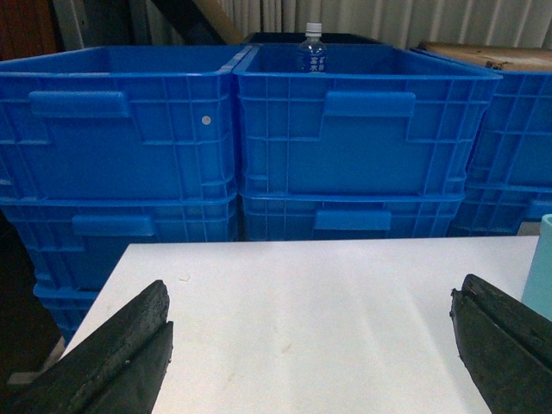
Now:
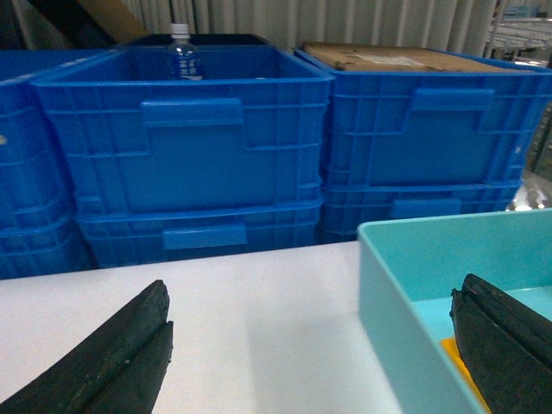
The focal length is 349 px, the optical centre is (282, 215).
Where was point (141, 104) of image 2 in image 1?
[327, 95]
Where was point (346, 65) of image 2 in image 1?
[503, 64]
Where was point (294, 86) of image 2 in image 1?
[465, 83]
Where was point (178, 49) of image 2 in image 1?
[310, 47]
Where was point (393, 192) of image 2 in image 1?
[532, 192]
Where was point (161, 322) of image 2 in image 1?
on the gripper
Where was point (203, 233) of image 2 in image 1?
[352, 216]
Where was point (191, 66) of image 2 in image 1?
[321, 63]
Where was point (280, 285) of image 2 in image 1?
[432, 270]
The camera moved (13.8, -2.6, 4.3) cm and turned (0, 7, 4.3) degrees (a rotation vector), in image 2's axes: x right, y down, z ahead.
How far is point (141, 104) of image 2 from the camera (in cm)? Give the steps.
Same point in image 1: (327, 95)
Lens distortion: small
With the camera's turn undone = (327, 95) rotated by (0, -7, -4.3) degrees = (275, 94)
Disparity in x = 275 - 141 = 134 px
Pixels from centre = 275 - 282 = -7 px
Depth = (focal length * move right - pixels from centre * move ahead) / disparity = (349 * 13.8 - (-7) * 4.3) / 134 = (4816.2 - (-30.1)) / 134 = 4846.3 / 134 = 36.2 cm
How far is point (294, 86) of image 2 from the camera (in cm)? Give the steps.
Same point in image 1: (465, 83)
Lens distortion: small
With the camera's turn undone = (465, 83) rotated by (0, -7, -4.3) degrees = (404, 79)
Disparity in x = 404 - 294 = 110 px
Pixels from centre = 404 - 282 = 122 px
Depth = (focal length * move right - pixels from centre * move ahead) / disparity = (349 * 13.8 - 122 * 4.3) / 110 = (4816.2 - 524.6) / 110 = 4291.6 / 110 = 39.0 cm
